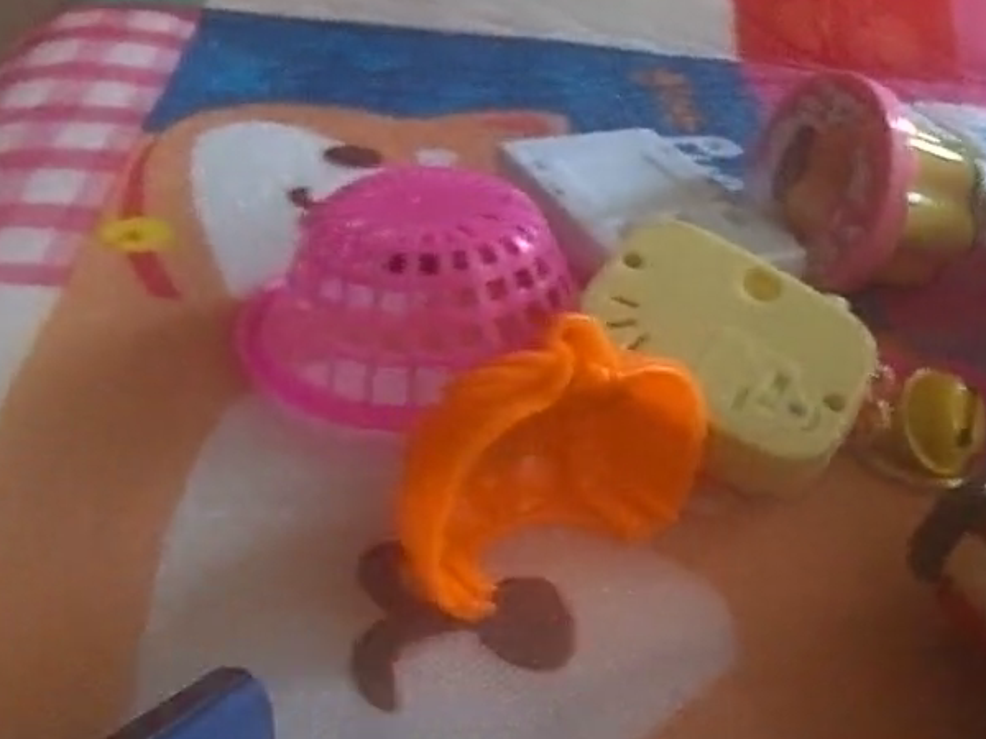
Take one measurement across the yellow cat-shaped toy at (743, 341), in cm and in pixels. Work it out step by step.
Actual size: about 5.9 cm
Opposite edges: (647, 223), (835, 454)
Size in the image = sqrt((835 - 647)^2 + (454 - 223)^2) = 298 px
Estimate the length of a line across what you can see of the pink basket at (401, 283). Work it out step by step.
Actual size: about 6.8 cm
Opposite edges: (257, 388), (529, 197)
Size in the image = sqrt((529 - 257)^2 + (388 - 197)^2) = 332 px
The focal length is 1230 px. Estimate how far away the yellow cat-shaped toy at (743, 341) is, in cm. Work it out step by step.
Distance = focal length * actual size / size in the image = 1230 * 5.9 / 298 = 24.4 cm
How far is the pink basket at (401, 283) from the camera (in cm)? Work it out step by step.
Distance = focal length * actual size / size in the image = 1230 * 6.8 / 332 = 25.2 cm
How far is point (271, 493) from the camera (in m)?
0.213
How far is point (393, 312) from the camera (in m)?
0.234
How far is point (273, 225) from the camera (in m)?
0.297
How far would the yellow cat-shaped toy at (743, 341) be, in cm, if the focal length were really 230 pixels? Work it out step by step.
Distance = focal length * actual size / size in the image = 230 * 5.9 / 298 = 4.6 cm
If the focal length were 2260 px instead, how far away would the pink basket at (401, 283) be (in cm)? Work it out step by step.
Distance = focal length * actual size / size in the image = 2260 * 6.8 / 332 = 46.3 cm
